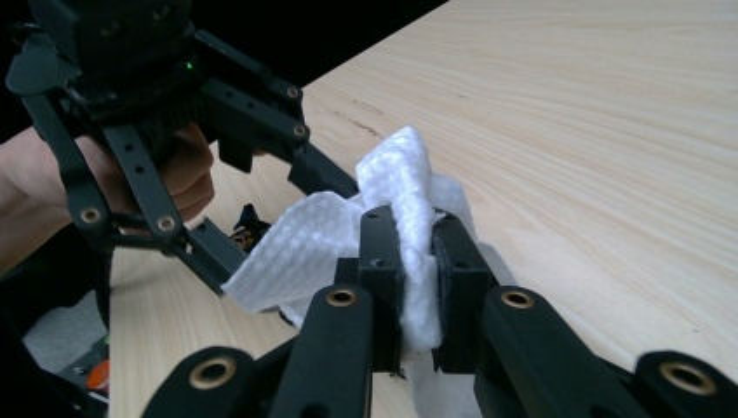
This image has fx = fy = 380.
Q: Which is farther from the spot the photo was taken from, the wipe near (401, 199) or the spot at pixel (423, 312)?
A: The wipe near (401, 199)
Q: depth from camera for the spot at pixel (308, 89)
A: 19.1 in
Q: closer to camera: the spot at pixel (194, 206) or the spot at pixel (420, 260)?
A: The spot at pixel (420, 260)
